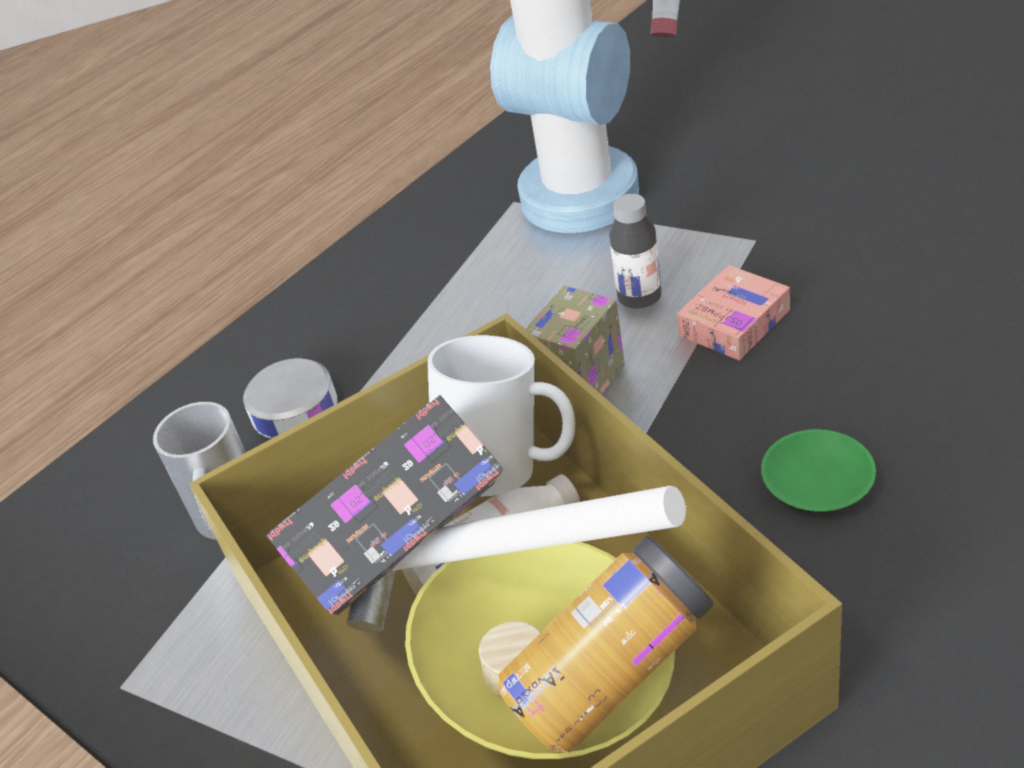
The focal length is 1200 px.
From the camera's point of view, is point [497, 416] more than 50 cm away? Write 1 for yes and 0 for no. 1
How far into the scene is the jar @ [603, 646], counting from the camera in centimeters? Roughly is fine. 73 cm.
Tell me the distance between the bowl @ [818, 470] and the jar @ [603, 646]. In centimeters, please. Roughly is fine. 35 cm.
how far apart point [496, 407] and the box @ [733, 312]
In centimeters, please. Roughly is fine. 31 cm.
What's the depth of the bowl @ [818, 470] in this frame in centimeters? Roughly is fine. 100 cm.
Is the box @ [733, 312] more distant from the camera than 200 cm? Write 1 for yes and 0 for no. 0
